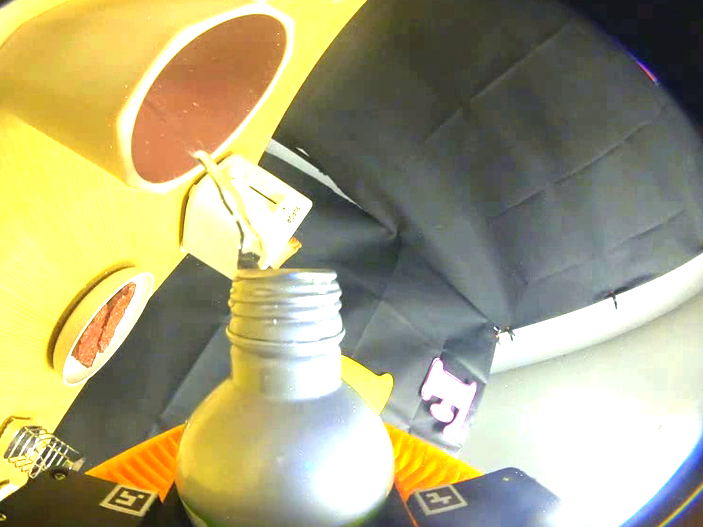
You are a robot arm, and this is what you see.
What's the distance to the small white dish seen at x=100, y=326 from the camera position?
around 273 millimetres

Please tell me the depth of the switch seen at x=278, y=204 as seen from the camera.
around 409 millimetres

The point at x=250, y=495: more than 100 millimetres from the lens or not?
nope

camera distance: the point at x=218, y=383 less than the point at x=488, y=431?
yep

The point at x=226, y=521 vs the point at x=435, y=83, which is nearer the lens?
the point at x=226, y=521

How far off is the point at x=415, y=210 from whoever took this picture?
around 1063 millimetres

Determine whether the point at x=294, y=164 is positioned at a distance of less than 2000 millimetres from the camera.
yep

